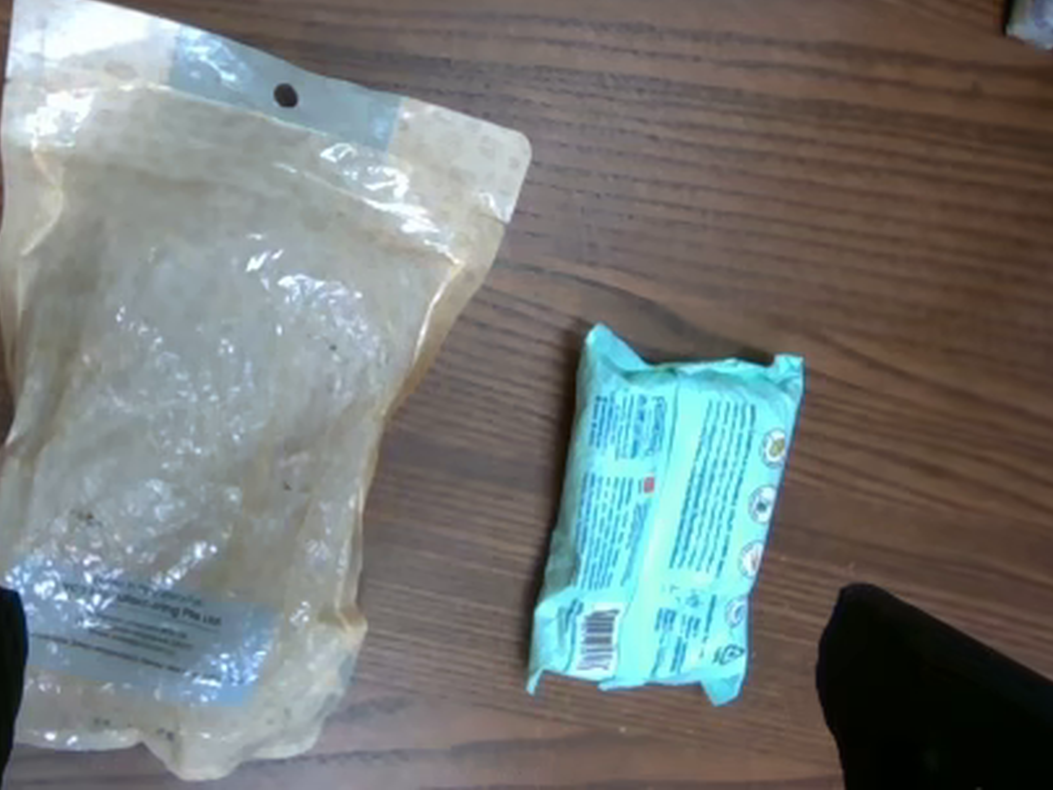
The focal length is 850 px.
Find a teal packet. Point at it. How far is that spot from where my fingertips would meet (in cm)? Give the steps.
Where the fingertips would meet: at (402, 622), depth ~ 9.5 cm
Teal packet: at (684, 423), depth ~ 27.5 cm
Forward = object depth - fingertip depth = 27.5 - 9.5 = 18.0 cm
Right of the fingertips ~ 9.0 cm
Down from the fingertips ~ -0.1 cm
Straight-line distance = sqrt(forward**2 + right**2 + down**2) = sqrt(18.0**2 + 9.0**2 + (-0.1)**2) = 20.1 cm
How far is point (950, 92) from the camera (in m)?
0.308
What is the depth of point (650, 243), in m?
0.298
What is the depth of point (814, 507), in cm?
31.4
